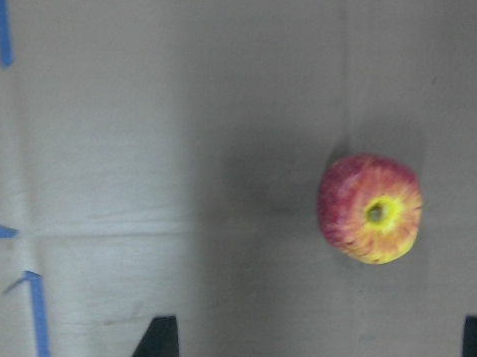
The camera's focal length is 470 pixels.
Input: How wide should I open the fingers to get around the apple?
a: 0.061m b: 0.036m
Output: a
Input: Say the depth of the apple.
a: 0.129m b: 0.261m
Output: b
